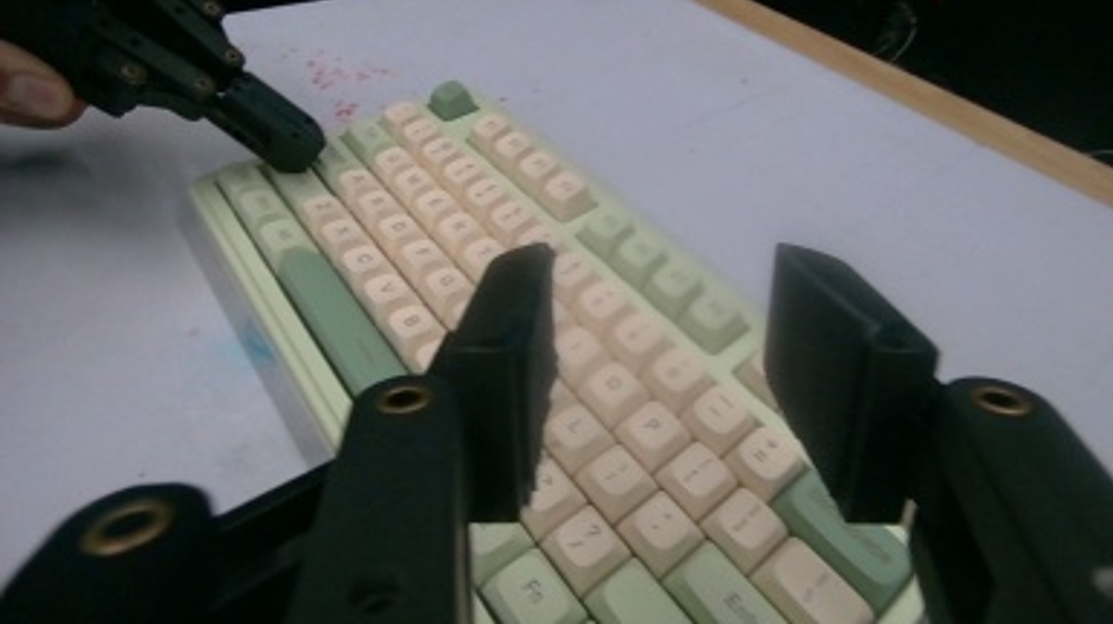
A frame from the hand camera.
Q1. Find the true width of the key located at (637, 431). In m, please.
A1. Looks like 0.017 m.

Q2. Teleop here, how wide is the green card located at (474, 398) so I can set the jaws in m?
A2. I don't see a green card.

